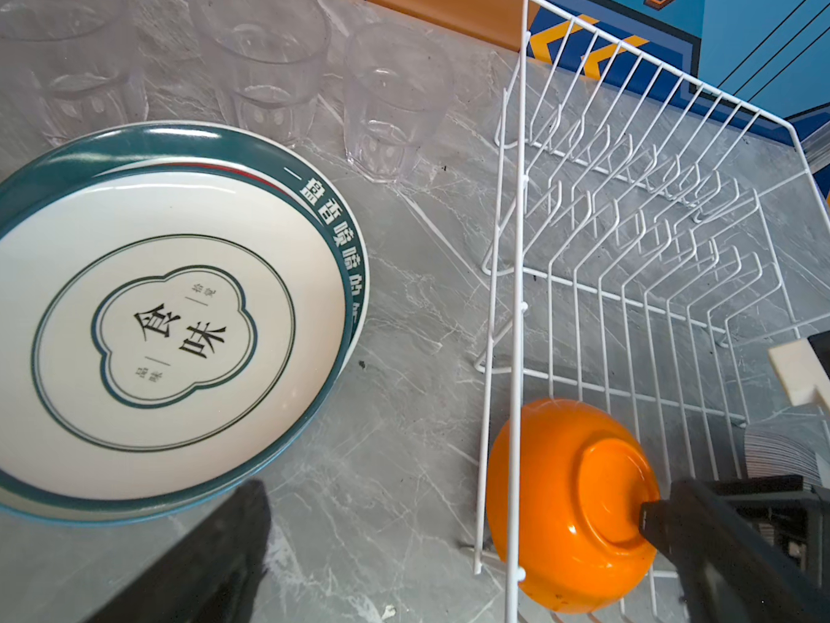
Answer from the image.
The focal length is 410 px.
If the dish rack at (628, 288) is your reference, is the orange bowl at (587, 477) up or down in this image?
(1) down
(2) up
1
compared to the orange bowl at (587, 477), is the dish rack at (628, 288) farther from or closer to the camera?
(1) farther
(2) closer
1
Looking at this image, would you say the gripper sits to the right of the dish rack at (628, 288)?
(1) No
(2) Yes
1
Assuming the gripper stays put, which way should the orange bowl at (587, 477) be moved to align with it? Select left or right.
(1) left
(2) right
1
